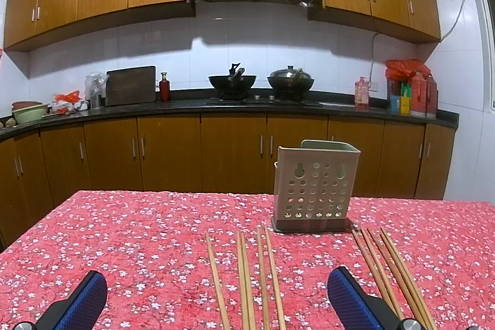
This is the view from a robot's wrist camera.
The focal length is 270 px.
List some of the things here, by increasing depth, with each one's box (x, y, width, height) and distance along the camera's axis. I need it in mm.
1. beige plastic utensil holder: [272, 140, 89, 92]; 396 mm
2. pink bottle: [426, 74, 12, 43]; 1483 mm
3. pink bottle: [410, 72, 17, 45]; 1538 mm
4. red plastic bag: [385, 59, 46, 23]; 1597 mm
5. pink bottle: [355, 77, 14, 31]; 1769 mm
6. red bottle: [159, 72, 12, 30]; 1865 mm
7. dark cutting board: [105, 66, 51, 40]; 1881 mm

